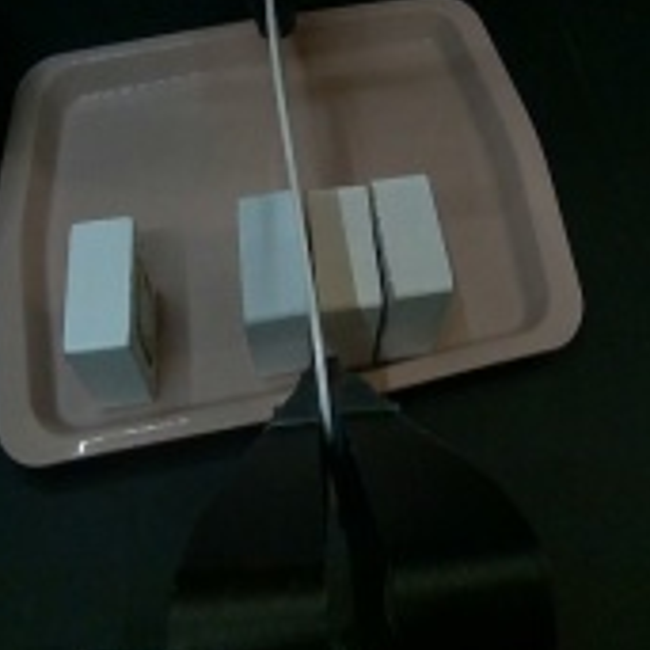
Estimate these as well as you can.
Input: What's the distance from my viewpoint to the pink tray located at (496, 123) (inches)? No need to be exact.
Output: 10 in
Input: Which one is closer to the lens, the point at (180, 24) or the sushi roll located at (359, 256), in this image?
Output: the sushi roll located at (359, 256)
Input: camera to the point at (138, 51) distance pls
I need it in inches. No need to be exact.
Output: 10 in
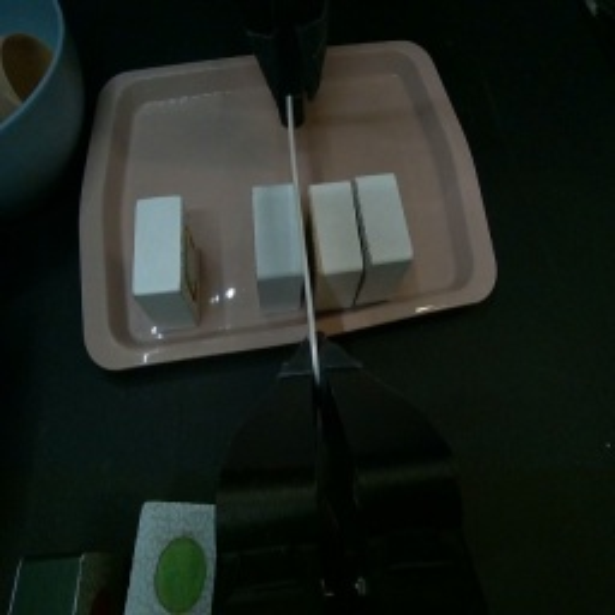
Input: What's the distance from my viewpoint to the point at (202, 205) (inches)? No need to be exact.
Output: 9 in
Input: Which one is closer to the lens, the pink tray located at (363, 121) or the sushi roll located at (335, 241), in this image?
Output: the sushi roll
Input: camera to the point at (594, 241) distance pls
I need it in inches. No need to be exact.
Output: 9 in
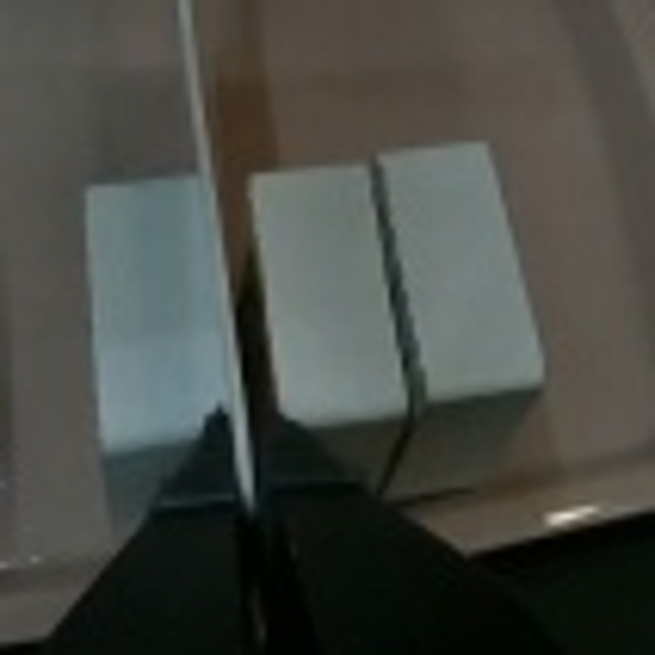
Input: What's the distance from my viewpoint to the point at (64, 250) (inches)? No need to be exact.
Output: 8 in
Input: Which one is closer to the lens, the pink tray located at (583, 46) or the point at (3, 274), in this image?
Output: the point at (3, 274)
Input: camera to the point at (398, 231) distance pls
I need it in inches. No need to be exact.
Output: 6 in
